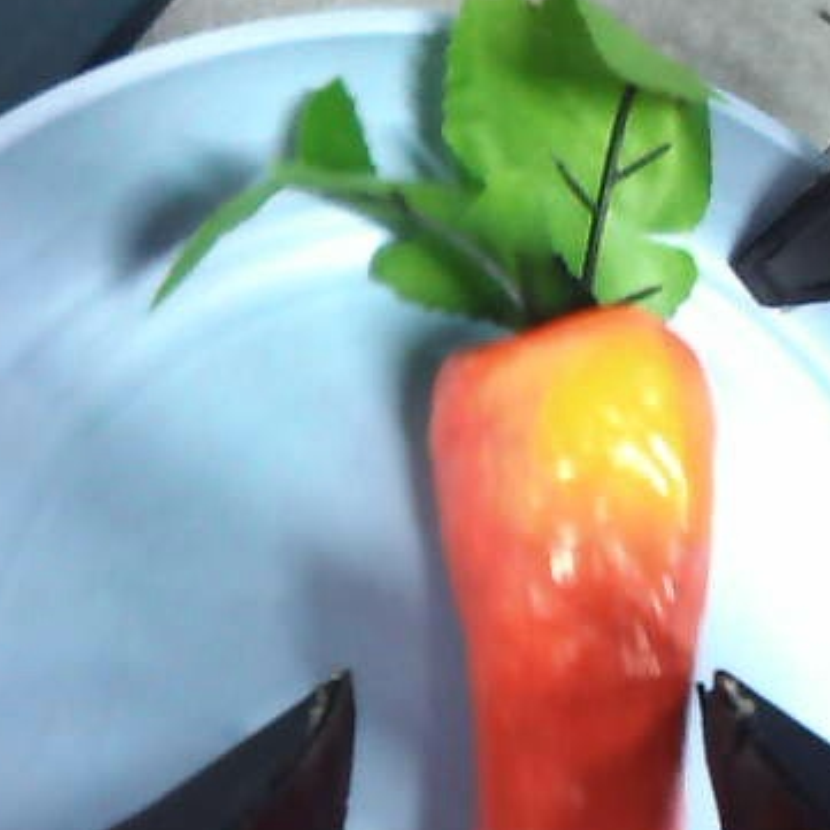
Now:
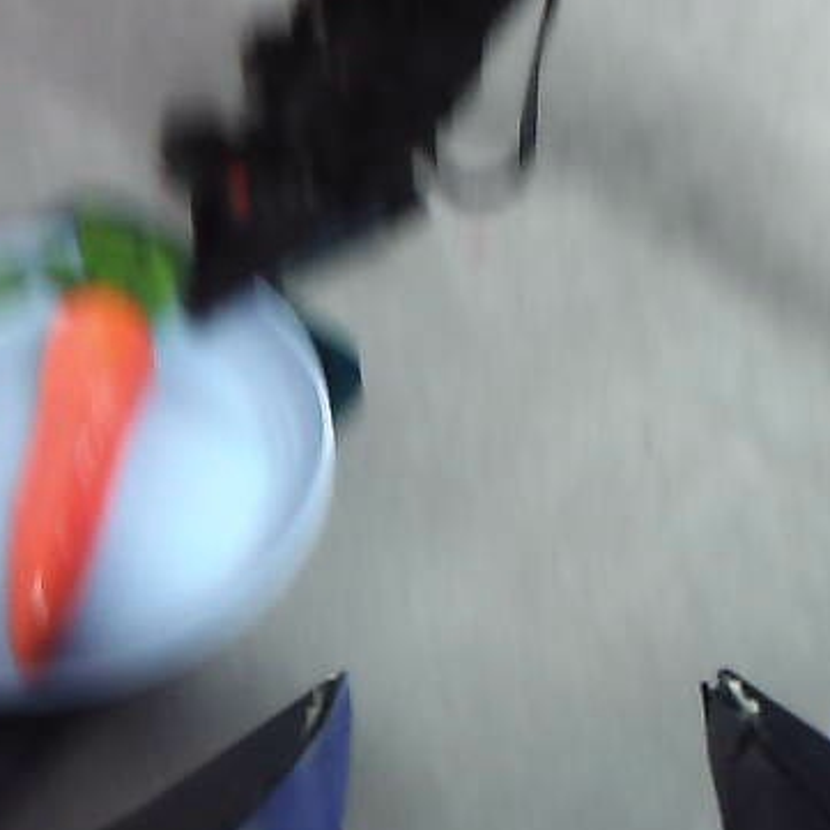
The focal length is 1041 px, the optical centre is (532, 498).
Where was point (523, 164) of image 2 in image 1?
out of view
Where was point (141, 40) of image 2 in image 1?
out of view
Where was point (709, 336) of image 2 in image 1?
out of view
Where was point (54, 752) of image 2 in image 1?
out of view
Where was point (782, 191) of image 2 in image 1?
out of view
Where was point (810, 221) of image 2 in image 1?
out of view
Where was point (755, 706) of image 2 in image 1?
on the gripper
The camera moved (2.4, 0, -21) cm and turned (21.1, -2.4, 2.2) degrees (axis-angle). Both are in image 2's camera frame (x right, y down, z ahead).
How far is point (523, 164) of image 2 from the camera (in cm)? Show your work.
Same point in image 1: out of view, so can't triangulate
Estimated depth ≈ 56.2 cm
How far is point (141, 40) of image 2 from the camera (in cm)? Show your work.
Same point in image 1: out of view, so can't triangulate
Estimated depth ≈ 56.4 cm
